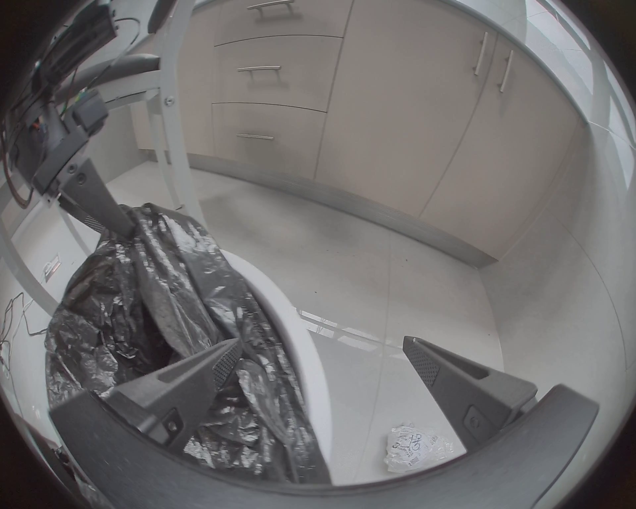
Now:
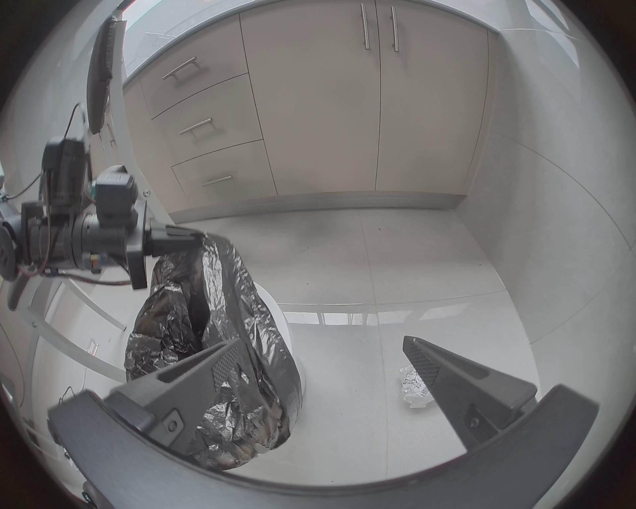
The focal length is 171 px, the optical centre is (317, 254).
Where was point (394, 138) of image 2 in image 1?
[461, 174]
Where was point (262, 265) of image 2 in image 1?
[269, 249]
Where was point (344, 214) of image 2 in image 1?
[373, 229]
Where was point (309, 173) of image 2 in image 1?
[359, 171]
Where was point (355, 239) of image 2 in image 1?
[379, 260]
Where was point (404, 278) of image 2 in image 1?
[419, 324]
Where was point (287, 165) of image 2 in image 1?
[339, 151]
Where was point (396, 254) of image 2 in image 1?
[417, 294]
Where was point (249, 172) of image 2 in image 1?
[294, 142]
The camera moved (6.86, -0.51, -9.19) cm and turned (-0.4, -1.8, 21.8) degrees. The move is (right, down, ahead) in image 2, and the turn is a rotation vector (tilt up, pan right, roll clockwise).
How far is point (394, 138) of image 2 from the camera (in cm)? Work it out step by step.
Same point in image 1: (461, 174)
Lens distortion: too large to triangulate
Depth by eye ≈ 46.3 cm
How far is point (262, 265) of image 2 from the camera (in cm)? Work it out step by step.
Same point in image 1: (269, 249)
Lens distortion: small
Corrected for the turn = (269, 249) rotated by (0.4, 1.8, -21.8) degrees = (276, 265)
Disparity in x = 276 − 262 = 14 px
Pixels from centre = 276 − 317 = -41 px
Depth = (focal length × move right − pixels from centre × move ahead) ÷ disparity = (171 × 6.86 − (-41) × (-9.19)) ÷ 14 = (1173.06 − 376.79) ÷ 14 = 796.27 ÷ 14 = 56.9 cm
